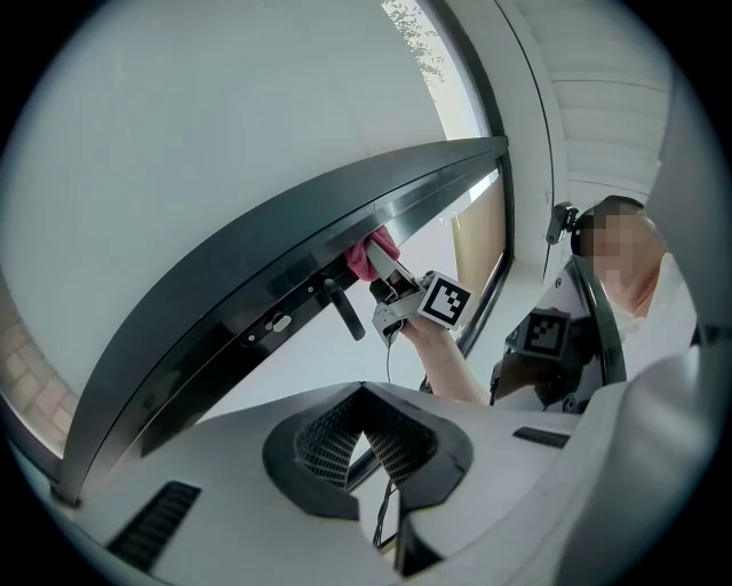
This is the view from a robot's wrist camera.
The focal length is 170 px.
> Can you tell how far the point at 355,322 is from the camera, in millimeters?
The camera is 267 mm from the point at 355,322.
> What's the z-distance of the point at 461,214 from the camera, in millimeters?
567 mm from the camera.
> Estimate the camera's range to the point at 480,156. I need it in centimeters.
Somewhere near 51.5 cm.
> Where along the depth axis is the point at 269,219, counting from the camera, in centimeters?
Maybe 17.7 cm.
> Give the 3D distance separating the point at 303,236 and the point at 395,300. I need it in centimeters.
Estimated: 15.7 cm.
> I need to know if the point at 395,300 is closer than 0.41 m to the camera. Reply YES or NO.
YES
